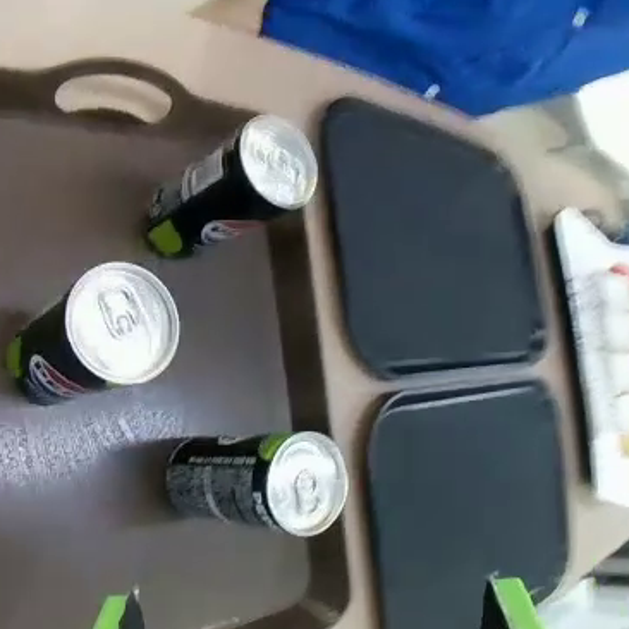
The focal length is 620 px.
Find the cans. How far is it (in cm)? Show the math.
Location: (121, 325)
Edge pixels: (59, 300), (135, 384)
Size in the image = √((135 − 59)² + (384 − 300)²) = 113 px
True size ≈ 4.7 cm
Distance = focal length × true size / size in the image = 620 × 4.7 / 113 = 25.8 cm
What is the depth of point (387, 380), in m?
0.53
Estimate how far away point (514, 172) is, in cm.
72.0
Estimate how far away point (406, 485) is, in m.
0.53
